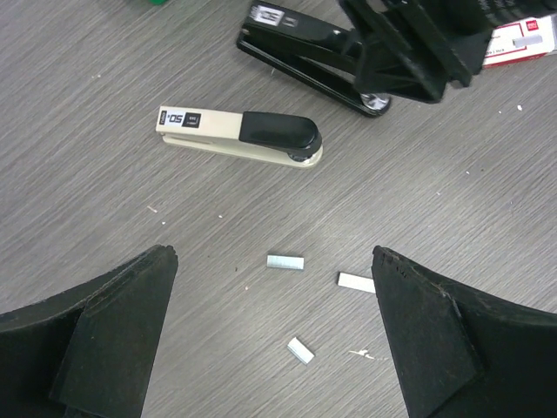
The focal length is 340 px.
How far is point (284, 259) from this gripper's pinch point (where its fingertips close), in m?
0.177

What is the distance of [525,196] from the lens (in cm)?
32.2

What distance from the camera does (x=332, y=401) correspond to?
12.56 inches

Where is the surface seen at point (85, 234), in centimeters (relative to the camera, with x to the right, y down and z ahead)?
(-18.9, 2.3, 33.2)

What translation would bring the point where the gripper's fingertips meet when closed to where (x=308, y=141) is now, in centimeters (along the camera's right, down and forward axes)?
(2.6, -7.3, 11.9)

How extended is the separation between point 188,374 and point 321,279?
0.156 m

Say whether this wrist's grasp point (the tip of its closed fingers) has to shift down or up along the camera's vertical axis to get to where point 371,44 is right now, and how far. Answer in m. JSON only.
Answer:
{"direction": "up", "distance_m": 0.120}

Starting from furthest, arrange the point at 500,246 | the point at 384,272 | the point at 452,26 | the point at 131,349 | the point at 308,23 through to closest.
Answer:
1. the point at 500,246
2. the point at 308,23
3. the point at 452,26
4. the point at 384,272
5. the point at 131,349

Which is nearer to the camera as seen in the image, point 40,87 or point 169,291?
point 169,291

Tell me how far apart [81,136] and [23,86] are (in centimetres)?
7.9

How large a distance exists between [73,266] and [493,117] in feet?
1.416

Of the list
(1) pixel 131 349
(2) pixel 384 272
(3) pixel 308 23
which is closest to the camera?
(1) pixel 131 349

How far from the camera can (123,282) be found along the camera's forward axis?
0.327 ft

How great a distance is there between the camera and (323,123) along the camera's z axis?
0.330 metres

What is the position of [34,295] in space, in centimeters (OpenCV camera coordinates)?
(-24.0, 8.3, 33.1)

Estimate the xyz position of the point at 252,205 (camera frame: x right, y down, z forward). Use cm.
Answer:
(-2.5, -0.5, 32.8)

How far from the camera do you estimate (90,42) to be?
33.9 cm

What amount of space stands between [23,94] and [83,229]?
14.9 centimetres

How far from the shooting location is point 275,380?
0.321 metres

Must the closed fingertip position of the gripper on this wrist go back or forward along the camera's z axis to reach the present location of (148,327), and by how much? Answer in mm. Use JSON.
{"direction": "back", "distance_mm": 31}

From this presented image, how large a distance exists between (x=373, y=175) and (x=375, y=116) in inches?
2.19

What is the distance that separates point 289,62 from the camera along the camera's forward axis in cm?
30.3

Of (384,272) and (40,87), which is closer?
(384,272)

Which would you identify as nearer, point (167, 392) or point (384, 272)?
point (384, 272)

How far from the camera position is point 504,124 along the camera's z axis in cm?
32.5

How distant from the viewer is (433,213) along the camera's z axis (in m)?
0.323

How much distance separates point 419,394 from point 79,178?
1.130 feet
